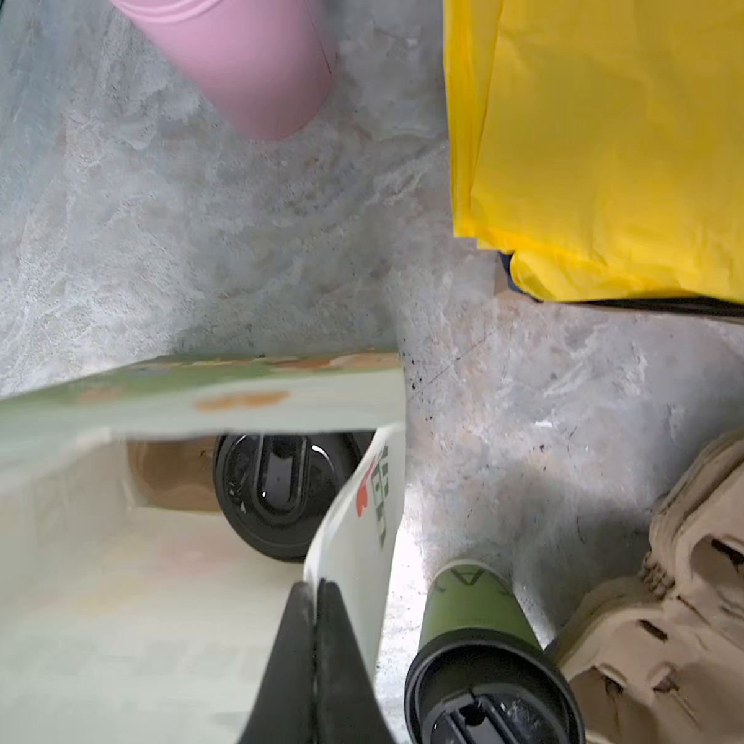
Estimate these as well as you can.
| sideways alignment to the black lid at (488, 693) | right by 9 cm |
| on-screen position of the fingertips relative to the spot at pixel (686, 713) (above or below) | above |
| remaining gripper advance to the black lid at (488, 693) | 5 cm |
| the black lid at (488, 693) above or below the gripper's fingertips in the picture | below |
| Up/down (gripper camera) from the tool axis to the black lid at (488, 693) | down |
